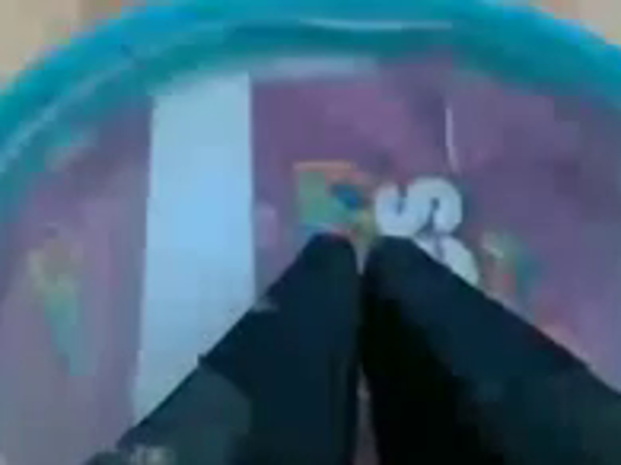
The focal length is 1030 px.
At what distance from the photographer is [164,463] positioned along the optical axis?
63 mm

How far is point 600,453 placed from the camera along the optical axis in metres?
0.065

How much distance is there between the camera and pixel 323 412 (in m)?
0.070

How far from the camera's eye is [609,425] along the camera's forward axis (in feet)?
0.226

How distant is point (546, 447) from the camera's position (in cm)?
6.6

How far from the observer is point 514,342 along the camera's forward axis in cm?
8.1

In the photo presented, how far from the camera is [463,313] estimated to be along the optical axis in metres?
0.087
